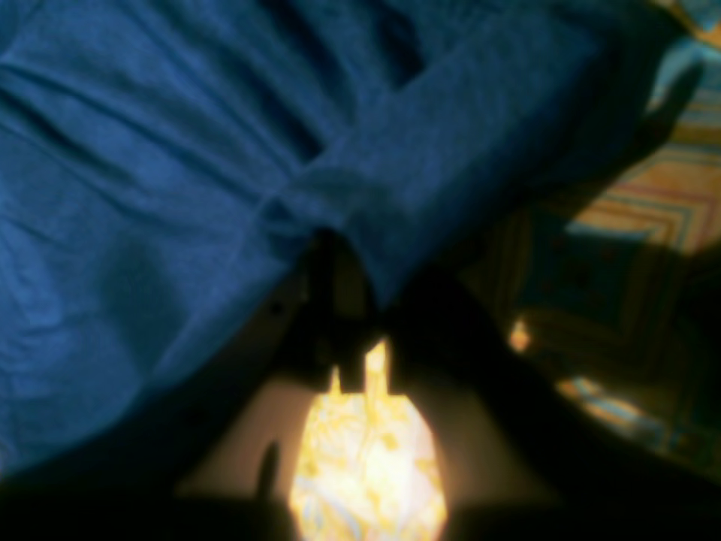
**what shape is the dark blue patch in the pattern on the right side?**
roughly a square or diamond

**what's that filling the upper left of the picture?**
a wrinkled piece of blue fabric

**How much distance lies between the cloth at (112, 187) and the point at (134, 153), point to point (cm)? Just the number.**
2.6

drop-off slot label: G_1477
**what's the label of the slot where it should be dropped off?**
G_1477

**how far away is the cloth at (112, 187) from the camera in this shot
(Unit: cm) Just the number.**
20.0

**What distance is the point at (254, 177) from the camera at (cm)? Just the number.**
15.5

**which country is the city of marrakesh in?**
marrakesh is in morocco.

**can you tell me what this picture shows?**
a close-up of crumpled blue fabric over a patterned surface, with dark gripper parts at the bottom and a bright patch between them.

**Which one's nearer, the point at (623, 423) or the point at (254, 92)?**
point at (623, 423)

